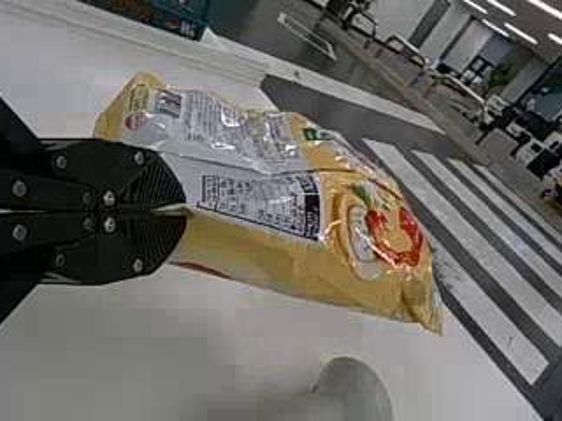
- What is the distance between the camera and the surface at <243, 379>?
- 0.288 metres
- Quick one: depth of the pale grey handheld scanner at <355, 390>?
- 0.231 metres
- How far away does the surface at <102, 349> sit from the point where this was shot?
- 0.256 metres
- Quick one: depth of the surface at <429, 121>?
- 6.180 metres
- closer to camera: the surface at <72, 293> or the surface at <473, 204>?
- The surface at <72, 293>
- Which has the larger distance to the camera, the surface at <246, 316> or the surface at <204, 372>?
- The surface at <246, 316>
